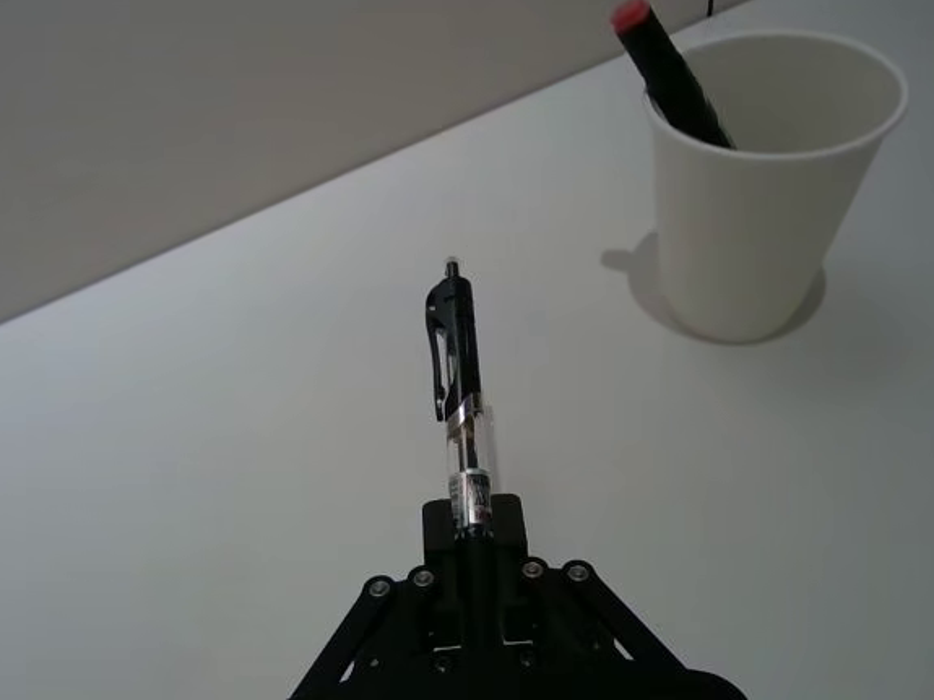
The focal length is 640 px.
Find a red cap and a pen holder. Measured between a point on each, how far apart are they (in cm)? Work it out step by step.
Red cap: at (631, 13), depth ≈ 25.6 cm
Pen holder: at (769, 179), depth ≈ 24.3 cm
Gap in the image plane ≈ 8.5 cm
Depth gap = 25.6 − 24.3 = 1.3 cm
Straight-line distance = √(gap in the image plane² + depth gap²) = √(8.5² + 1.3²) = 8.6 cm
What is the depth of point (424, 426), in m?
0.315
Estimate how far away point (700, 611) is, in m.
0.245
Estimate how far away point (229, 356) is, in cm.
35.8
